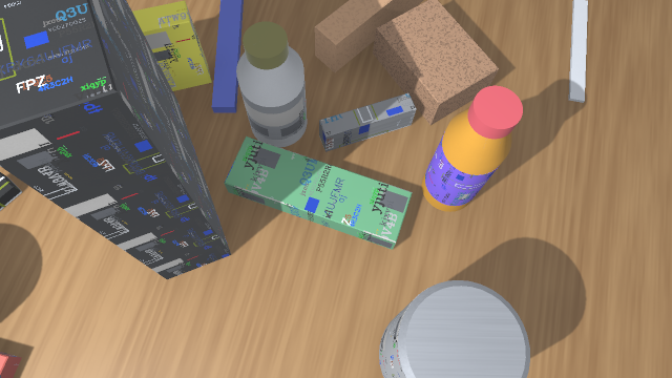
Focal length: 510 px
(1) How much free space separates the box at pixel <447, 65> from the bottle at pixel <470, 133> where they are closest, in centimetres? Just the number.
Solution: 3.7
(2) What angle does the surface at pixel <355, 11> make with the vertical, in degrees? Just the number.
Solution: 90
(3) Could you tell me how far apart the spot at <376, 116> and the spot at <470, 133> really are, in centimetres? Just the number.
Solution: 11.4
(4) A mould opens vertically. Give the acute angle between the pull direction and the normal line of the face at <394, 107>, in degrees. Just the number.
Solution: 0
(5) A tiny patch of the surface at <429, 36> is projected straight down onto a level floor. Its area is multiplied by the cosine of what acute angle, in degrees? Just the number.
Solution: 0
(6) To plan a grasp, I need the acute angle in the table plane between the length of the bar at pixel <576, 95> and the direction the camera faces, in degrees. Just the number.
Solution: 8
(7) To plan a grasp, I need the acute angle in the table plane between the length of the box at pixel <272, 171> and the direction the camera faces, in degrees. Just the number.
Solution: 74
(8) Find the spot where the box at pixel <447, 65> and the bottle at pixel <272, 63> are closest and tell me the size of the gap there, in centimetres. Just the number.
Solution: 8.6
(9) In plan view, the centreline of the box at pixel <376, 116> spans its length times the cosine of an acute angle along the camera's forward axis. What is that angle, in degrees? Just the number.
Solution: 67
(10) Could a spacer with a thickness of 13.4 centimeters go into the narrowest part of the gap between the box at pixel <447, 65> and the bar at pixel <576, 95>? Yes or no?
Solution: no
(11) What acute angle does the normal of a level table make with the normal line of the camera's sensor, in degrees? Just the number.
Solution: 21
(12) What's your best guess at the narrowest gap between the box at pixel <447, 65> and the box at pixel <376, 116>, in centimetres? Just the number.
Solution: 1.1
